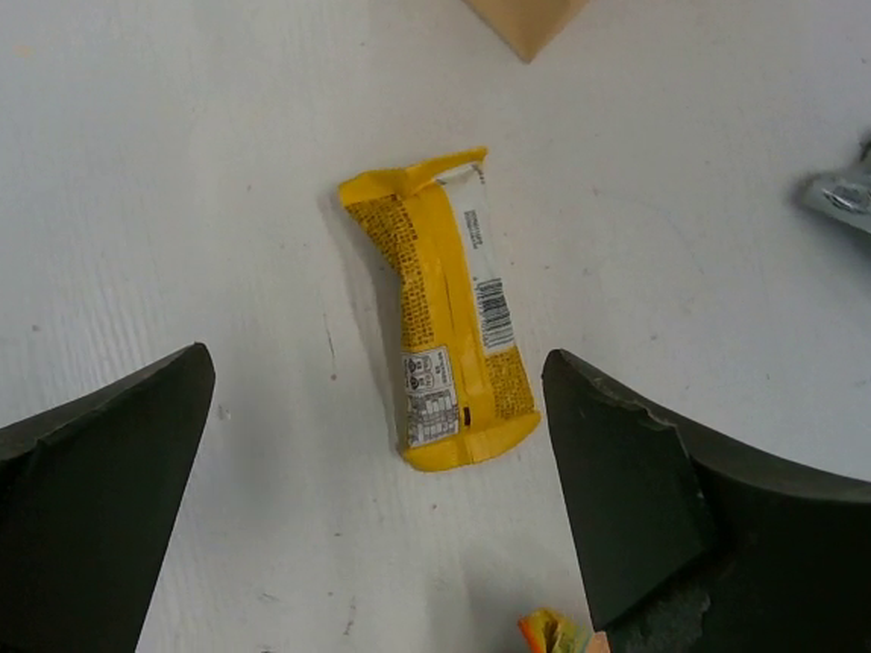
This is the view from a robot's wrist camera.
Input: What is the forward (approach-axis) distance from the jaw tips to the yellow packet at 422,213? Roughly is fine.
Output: 4 inches
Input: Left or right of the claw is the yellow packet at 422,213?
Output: Right
